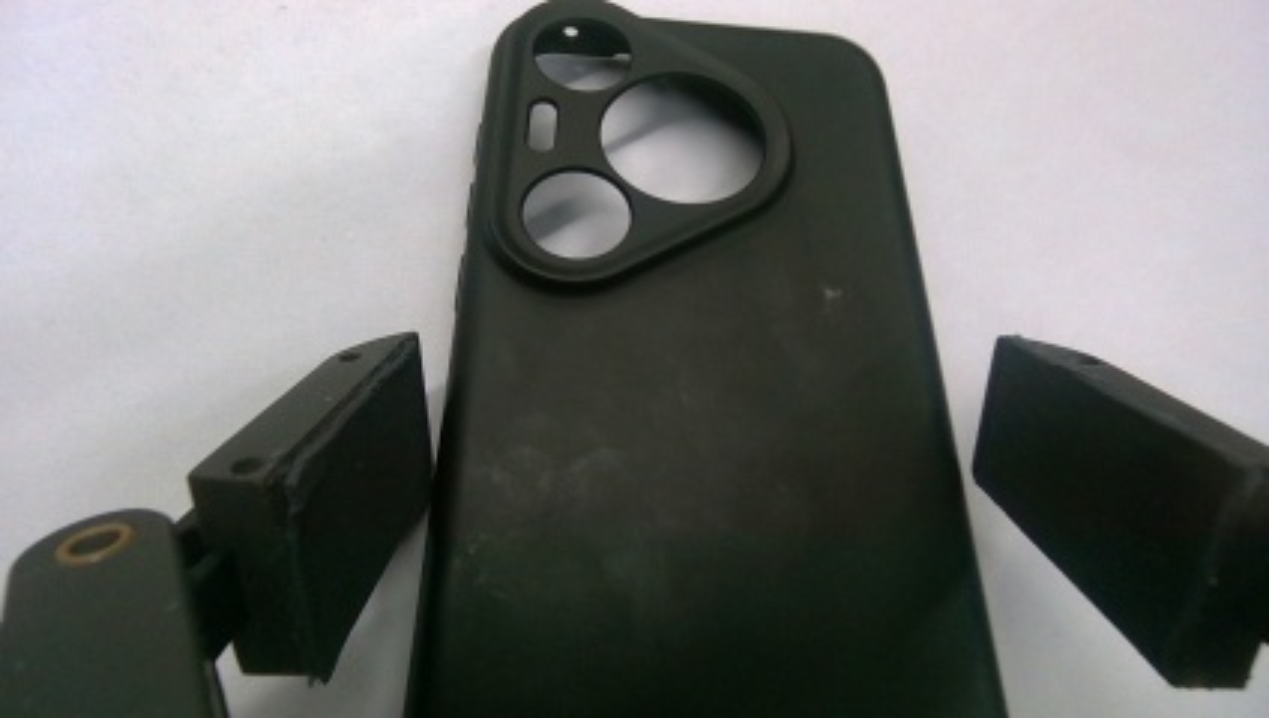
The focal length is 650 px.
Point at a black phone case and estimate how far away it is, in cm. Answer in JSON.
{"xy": [701, 548], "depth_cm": 7.9}
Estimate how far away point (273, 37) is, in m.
0.13
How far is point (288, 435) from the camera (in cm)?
6.3
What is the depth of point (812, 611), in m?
0.08
